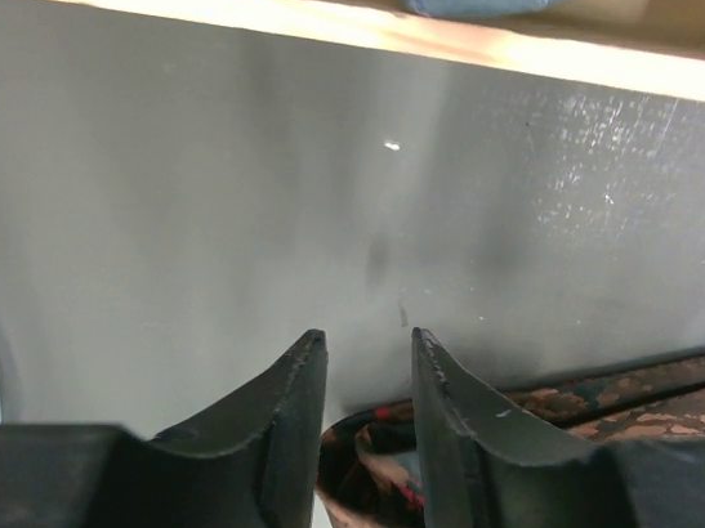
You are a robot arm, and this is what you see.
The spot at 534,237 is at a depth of 161 millimeters.
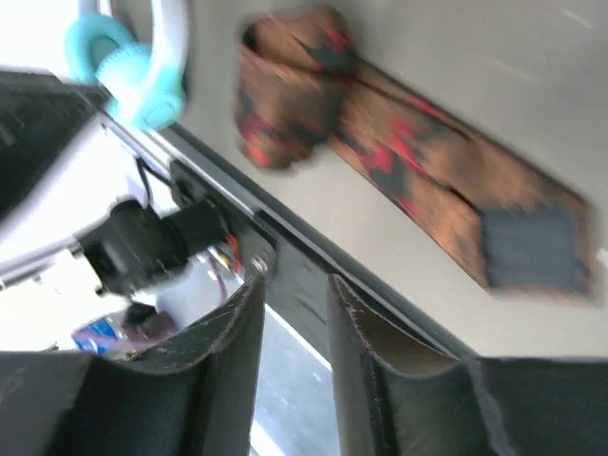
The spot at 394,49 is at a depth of 227 millimeters.
